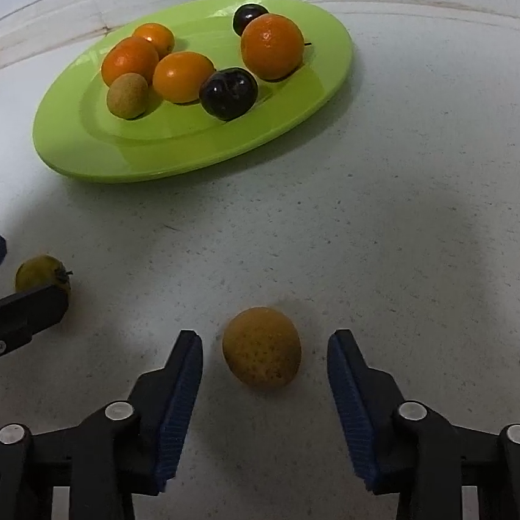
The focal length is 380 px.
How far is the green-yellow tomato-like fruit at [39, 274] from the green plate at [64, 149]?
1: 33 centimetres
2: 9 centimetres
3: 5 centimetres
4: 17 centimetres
2

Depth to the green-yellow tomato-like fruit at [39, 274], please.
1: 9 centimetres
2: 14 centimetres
2

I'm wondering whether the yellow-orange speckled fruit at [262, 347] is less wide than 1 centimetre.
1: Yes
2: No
2

